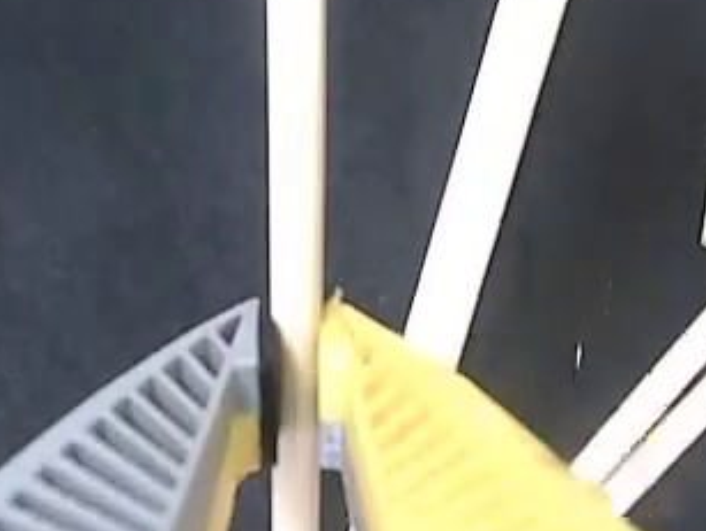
[INFO] lens-to-point (527, 276) distance: 20 cm
[INFO] point (546, 322)–point (366, 173) distance: 4 cm
[INFO] nearest to cam (point (70, 205)|point (203, 389)): Point (203, 389)
[INFO] point (366, 173) observed depth: 20 cm
[INFO] true distance point (527, 276) to point (203, 389): 10 cm
[INFO] distance camera to point (546, 322): 20 cm
[INFO] point (208, 311) depth (from camera): 20 cm
